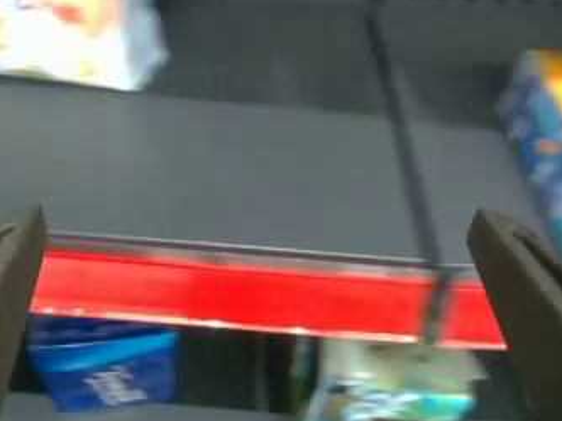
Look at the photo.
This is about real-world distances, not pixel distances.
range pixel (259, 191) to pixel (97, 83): 5.7 inches.
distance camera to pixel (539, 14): 21.0 inches.
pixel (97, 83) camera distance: 14.8 inches.
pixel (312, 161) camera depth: 14.2 inches.
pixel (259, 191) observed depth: 13.2 inches.
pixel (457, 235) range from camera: 12.9 inches.
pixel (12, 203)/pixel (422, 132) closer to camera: Pixel (12, 203).
